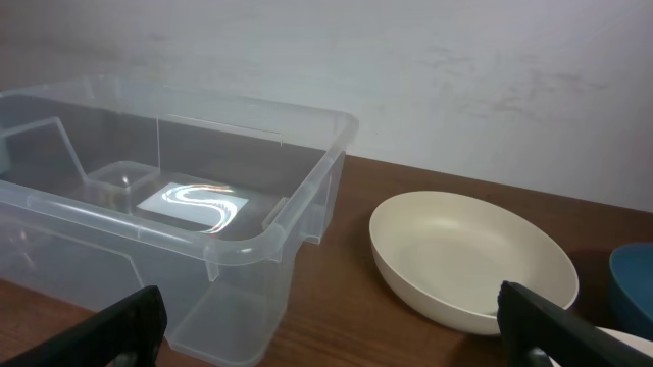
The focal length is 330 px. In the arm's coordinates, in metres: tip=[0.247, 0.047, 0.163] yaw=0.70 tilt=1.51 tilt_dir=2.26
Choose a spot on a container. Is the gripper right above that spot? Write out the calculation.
Container: at (256, 126)
Spot straight below the gripper: below the image
Error right in the image ≈ -0.082 m
Error up in the image ≈ 0.344 m
Image right, in the arm's axes = (cos(yaw), sin(yaw)) = (cos(0.70), sin(0.70)) = (0.765, 0.644)
Image up, in the arm's axes = (-sin(yaw), cos(yaw)) = (-0.644, 0.765)
Move = error right × image right + error up × image up = -0.082 × (0.765, 0.644) + 0.344 × (-0.644, 0.765) = (-0.284, 0.210) m
Target = tip + move = (0.247, 0.047) + (-0.284, 0.210) = (-0.037, 0.257) m
Distance to move = √((-0.284)² + 0.210²) = 0.353 m
Lined up (within 0.02 m)? 0.353 ≥ 0.02, so no
